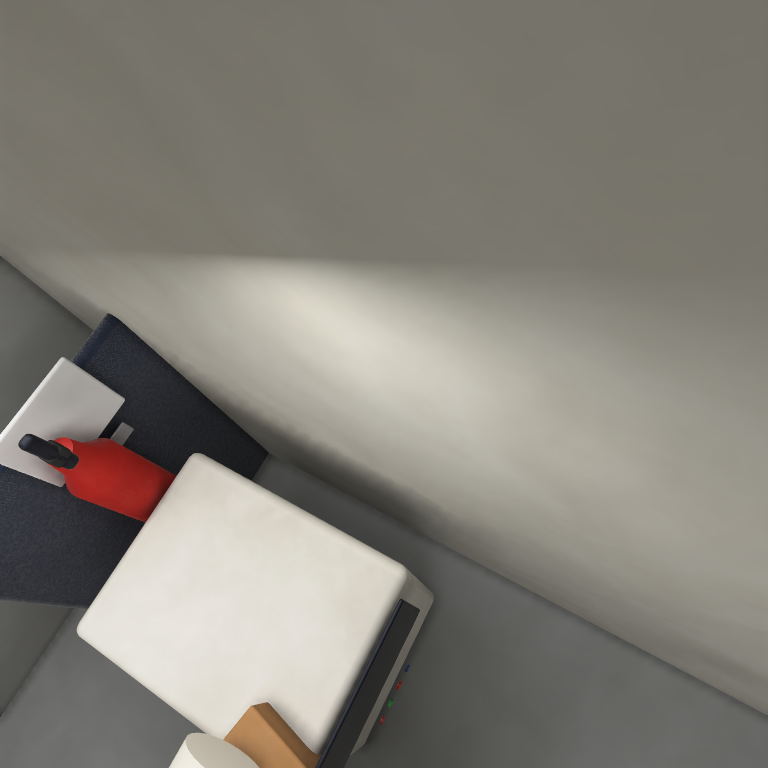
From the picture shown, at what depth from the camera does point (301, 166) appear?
1.647 ft

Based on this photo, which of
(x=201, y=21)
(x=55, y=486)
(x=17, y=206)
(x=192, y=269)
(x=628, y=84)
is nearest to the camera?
(x=628, y=84)

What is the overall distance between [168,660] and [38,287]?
1.203 metres

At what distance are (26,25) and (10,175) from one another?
0.515m

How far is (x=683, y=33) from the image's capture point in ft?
0.847

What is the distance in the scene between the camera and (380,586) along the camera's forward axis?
61.93 inches

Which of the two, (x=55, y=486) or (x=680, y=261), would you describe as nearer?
(x=680, y=261)

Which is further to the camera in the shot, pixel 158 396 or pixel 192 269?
pixel 158 396

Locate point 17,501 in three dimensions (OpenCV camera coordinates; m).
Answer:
(-0.984, 0.316, 1.550)

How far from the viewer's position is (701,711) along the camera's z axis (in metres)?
2.035

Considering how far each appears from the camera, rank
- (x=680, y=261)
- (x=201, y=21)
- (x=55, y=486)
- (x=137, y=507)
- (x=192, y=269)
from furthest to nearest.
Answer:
(x=137, y=507)
(x=55, y=486)
(x=192, y=269)
(x=201, y=21)
(x=680, y=261)

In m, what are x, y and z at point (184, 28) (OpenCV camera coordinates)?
(-0.146, -0.260, 0.422)

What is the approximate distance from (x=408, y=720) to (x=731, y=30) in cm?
239.3

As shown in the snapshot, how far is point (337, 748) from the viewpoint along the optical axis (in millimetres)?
1330

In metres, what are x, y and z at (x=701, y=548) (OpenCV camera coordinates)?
(0.464, 0.240, 0.843)

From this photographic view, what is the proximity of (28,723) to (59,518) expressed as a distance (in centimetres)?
133.3

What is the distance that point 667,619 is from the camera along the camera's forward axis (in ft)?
4.661

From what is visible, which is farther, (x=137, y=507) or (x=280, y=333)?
(x=137, y=507)

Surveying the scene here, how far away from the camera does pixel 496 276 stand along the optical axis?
0.499 metres

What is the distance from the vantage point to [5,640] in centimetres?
228.5

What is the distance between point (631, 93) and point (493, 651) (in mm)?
2278

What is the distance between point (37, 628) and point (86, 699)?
35.9 centimetres

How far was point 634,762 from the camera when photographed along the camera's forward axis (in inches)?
79.00
